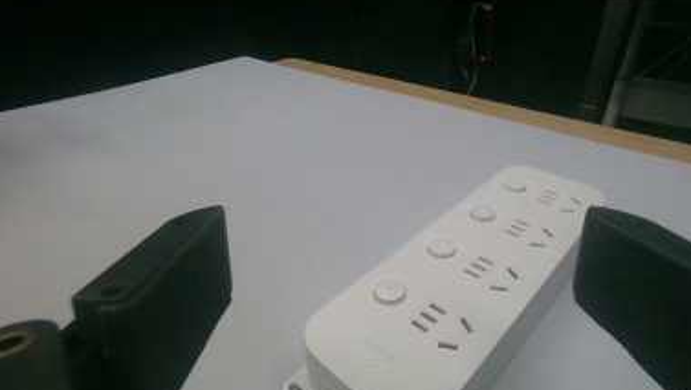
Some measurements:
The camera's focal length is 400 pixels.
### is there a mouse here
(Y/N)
N.

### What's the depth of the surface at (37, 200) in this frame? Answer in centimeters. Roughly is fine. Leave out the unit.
33

